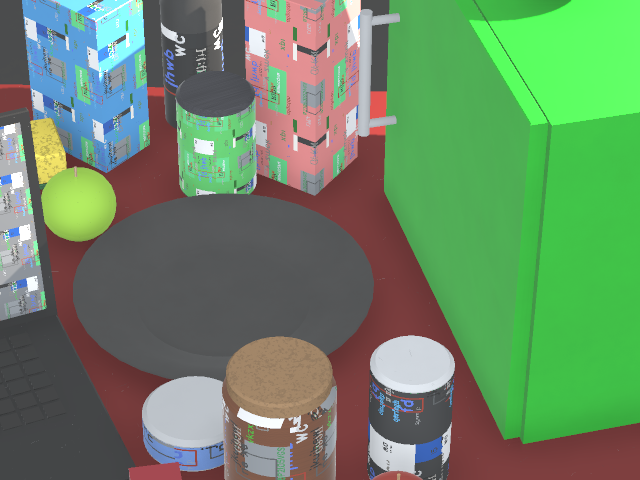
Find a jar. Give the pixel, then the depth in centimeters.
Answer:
(279, 412), 153.6 centimeters

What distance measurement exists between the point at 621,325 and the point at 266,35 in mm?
458

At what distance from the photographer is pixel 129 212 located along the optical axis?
1940mm

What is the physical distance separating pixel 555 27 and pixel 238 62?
198.6 cm

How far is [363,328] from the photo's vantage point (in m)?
1.809

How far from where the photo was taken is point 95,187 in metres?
1.872

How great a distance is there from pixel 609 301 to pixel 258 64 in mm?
459

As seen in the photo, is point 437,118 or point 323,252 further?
point 323,252

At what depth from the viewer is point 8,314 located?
178.3cm

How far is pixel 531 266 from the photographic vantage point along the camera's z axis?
5.198 feet

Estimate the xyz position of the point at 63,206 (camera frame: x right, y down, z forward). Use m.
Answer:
(-0.233, -0.030, 1.863)

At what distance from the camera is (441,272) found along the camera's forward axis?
180.5cm

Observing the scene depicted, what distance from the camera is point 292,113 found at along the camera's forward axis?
1.919 metres

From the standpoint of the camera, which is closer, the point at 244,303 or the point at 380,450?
the point at 380,450

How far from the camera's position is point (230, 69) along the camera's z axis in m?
3.540

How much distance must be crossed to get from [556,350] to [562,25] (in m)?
0.258

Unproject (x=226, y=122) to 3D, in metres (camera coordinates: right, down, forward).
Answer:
(-0.086, -0.108, 1.887)

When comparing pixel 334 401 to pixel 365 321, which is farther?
pixel 365 321
